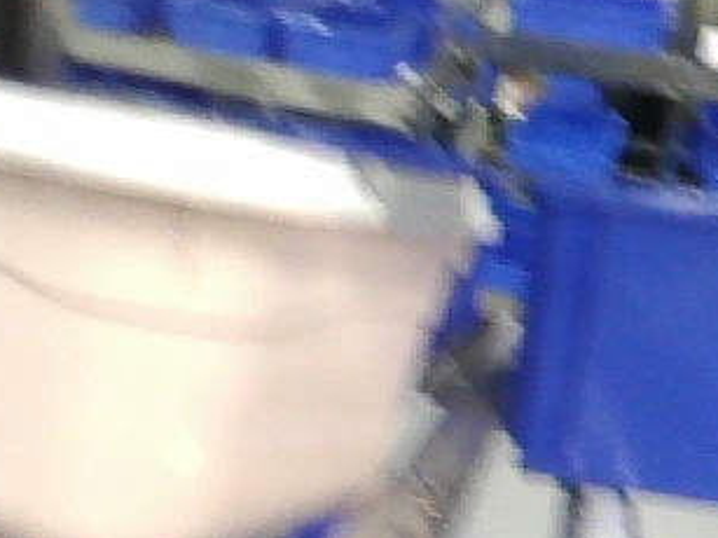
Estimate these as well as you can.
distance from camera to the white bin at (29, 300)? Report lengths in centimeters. 36.1
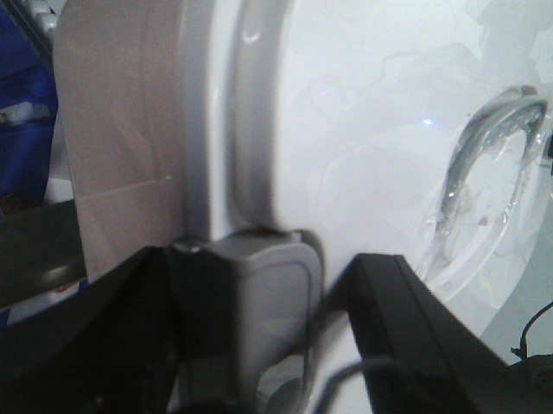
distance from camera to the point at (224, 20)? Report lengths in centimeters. 7.8
